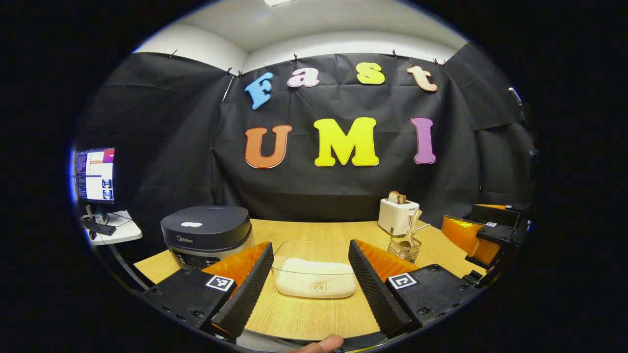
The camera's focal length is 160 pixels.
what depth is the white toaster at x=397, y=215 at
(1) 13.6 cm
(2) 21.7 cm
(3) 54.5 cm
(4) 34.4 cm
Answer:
3
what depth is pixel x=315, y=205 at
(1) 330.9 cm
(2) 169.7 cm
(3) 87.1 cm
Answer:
3
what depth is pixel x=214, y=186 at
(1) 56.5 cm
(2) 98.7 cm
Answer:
2
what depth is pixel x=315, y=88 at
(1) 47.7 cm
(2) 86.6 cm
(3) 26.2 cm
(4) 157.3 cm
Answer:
2
